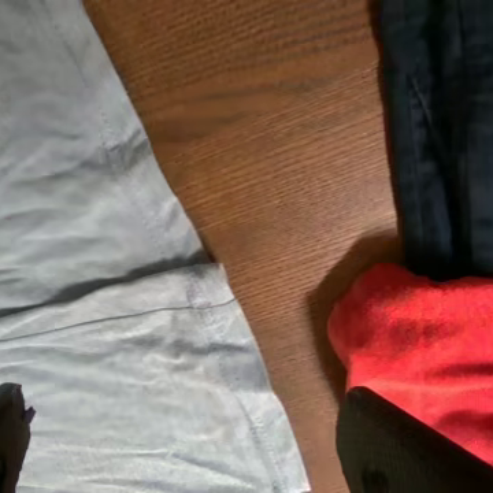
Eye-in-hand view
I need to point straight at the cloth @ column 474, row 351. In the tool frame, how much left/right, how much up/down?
You'd move 123 mm right and 47 mm down.

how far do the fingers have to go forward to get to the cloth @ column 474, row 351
80 mm in the pointing direction.

